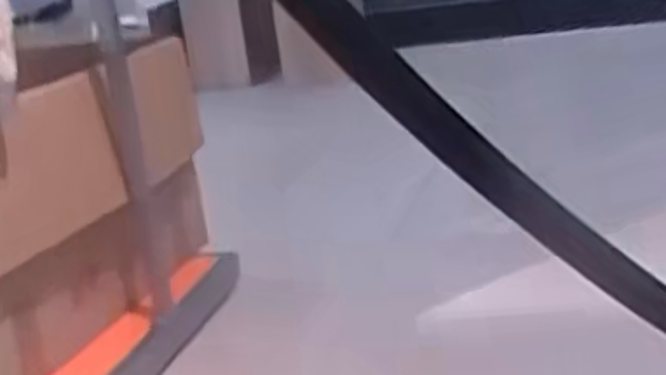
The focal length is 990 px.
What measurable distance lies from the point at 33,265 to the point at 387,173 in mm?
775

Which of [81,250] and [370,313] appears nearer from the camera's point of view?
[81,250]

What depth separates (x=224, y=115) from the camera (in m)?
1.590

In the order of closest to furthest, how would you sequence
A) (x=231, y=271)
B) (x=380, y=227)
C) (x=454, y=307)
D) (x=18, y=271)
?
(x=18, y=271) → (x=454, y=307) → (x=231, y=271) → (x=380, y=227)

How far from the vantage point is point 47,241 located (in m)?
1.129

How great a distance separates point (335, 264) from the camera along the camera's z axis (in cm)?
162.6

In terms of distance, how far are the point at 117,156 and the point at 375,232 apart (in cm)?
61.9

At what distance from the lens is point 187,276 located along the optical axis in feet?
4.511

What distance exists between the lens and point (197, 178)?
4.703ft

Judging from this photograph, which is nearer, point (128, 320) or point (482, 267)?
point (128, 320)

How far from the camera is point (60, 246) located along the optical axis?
1138mm

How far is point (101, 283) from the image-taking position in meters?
1.195

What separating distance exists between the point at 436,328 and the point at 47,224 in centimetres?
49.7

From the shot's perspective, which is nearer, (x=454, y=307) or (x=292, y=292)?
(x=454, y=307)

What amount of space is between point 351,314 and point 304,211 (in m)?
0.182

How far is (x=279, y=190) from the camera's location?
5.159ft

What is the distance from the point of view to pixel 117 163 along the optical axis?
3.845ft

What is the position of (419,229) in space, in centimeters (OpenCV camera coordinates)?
(14.4, 7.0, 166.1)

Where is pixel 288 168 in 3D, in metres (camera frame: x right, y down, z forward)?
(-0.073, -0.031, 1.623)

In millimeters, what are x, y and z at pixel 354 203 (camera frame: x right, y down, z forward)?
(37, 27, 1682)

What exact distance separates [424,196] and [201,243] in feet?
1.376

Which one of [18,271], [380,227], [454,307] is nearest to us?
[18,271]

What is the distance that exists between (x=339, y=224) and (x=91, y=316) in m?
0.533
